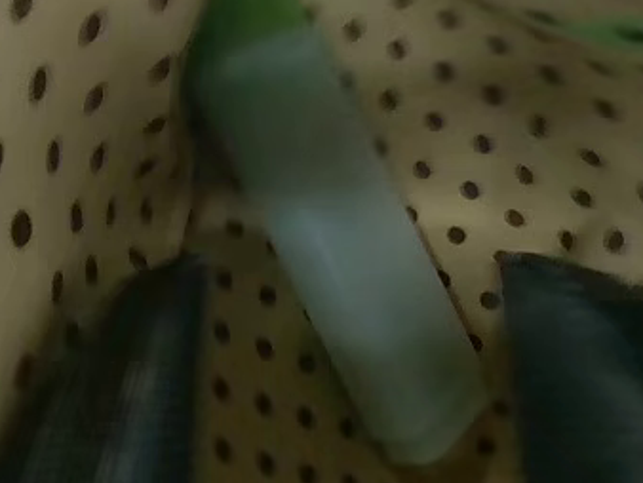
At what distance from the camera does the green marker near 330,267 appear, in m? 0.126 meters
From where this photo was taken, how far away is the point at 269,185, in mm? 124 millimeters
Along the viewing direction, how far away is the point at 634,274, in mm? 121 millimeters
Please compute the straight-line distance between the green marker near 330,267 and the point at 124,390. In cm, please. 6.1 centimeters
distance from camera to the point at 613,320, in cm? 7.8 centimeters
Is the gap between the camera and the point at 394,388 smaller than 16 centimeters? Yes
